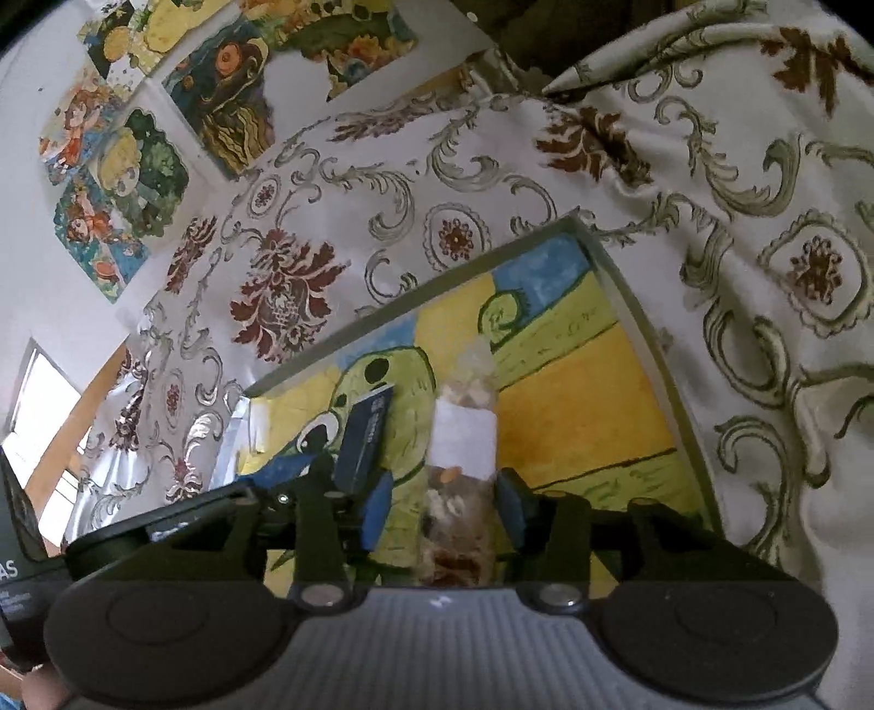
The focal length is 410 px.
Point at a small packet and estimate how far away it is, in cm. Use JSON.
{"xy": [456, 545], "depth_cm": 11.7}
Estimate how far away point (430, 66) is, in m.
0.672
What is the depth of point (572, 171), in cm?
32.3
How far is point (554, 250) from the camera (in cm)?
26.3
